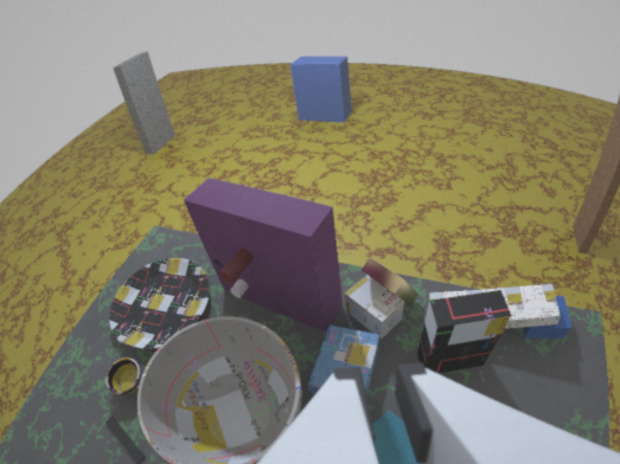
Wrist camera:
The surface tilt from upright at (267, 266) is 0 degrees.
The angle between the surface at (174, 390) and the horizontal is 60 degrees.
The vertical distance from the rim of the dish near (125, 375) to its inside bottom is 1.9 centimeters.
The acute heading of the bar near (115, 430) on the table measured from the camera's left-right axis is 38 degrees.
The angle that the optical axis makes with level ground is 42 degrees.
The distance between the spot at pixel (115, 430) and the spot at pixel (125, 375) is 8.6 centimeters.
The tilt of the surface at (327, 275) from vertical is 0 degrees.
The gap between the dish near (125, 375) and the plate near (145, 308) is 2.3 centimeters.
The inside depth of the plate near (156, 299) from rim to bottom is 1.1 centimeters.
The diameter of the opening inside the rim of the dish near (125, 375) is 5.4 centimeters.
